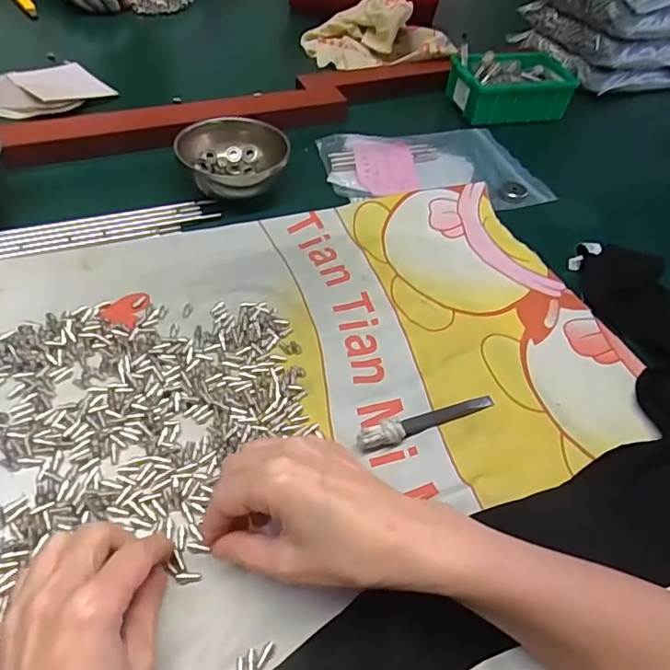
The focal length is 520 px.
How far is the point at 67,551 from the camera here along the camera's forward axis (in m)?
0.24

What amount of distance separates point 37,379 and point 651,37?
2.568ft

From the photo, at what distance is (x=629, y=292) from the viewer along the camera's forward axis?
1.462 ft

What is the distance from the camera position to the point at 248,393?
369 millimetres

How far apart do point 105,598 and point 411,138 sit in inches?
21.59

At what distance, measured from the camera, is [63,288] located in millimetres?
420

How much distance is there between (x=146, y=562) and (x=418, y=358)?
0.24 m

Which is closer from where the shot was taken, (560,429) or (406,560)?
(406,560)

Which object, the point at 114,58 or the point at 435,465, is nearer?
the point at 435,465

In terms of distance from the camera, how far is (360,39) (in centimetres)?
76.6

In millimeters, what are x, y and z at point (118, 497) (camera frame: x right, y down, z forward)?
(-130, 98, 315)

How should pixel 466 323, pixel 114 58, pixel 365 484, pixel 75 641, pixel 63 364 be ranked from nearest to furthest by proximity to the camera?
pixel 75 641, pixel 365 484, pixel 63 364, pixel 466 323, pixel 114 58

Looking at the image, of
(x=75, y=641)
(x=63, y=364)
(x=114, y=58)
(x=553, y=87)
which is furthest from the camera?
(x=114, y=58)

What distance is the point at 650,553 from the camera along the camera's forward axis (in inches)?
12.98

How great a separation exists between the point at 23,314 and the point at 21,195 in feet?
0.49

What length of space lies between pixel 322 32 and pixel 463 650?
79.3 centimetres

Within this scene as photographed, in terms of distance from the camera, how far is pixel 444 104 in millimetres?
691

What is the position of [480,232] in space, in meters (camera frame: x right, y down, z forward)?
(0.142, -0.100, 0.511)

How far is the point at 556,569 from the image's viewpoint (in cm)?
25.0

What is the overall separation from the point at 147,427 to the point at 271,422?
3.17 inches

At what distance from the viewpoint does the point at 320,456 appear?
0.849 ft

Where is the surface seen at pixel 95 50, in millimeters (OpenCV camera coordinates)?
(-370, -439, 807)

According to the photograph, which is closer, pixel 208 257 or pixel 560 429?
pixel 560 429
